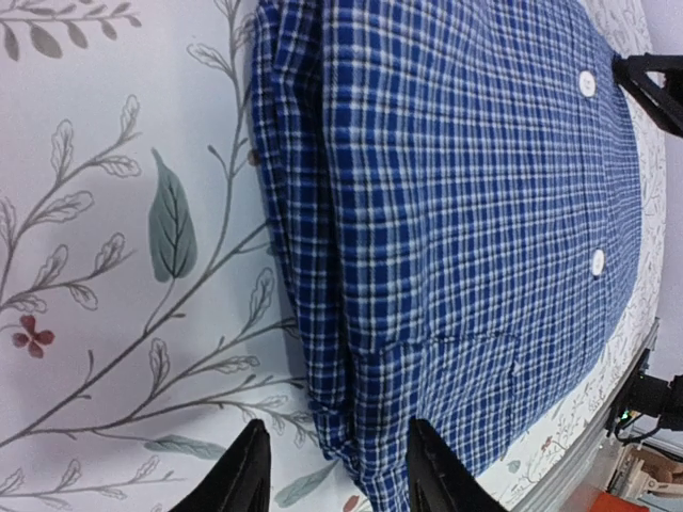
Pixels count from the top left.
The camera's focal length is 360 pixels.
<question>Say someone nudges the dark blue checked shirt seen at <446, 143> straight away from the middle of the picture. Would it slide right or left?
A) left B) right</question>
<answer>B) right</answer>
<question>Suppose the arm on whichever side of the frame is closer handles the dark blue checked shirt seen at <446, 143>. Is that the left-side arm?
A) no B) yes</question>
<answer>A) no</answer>
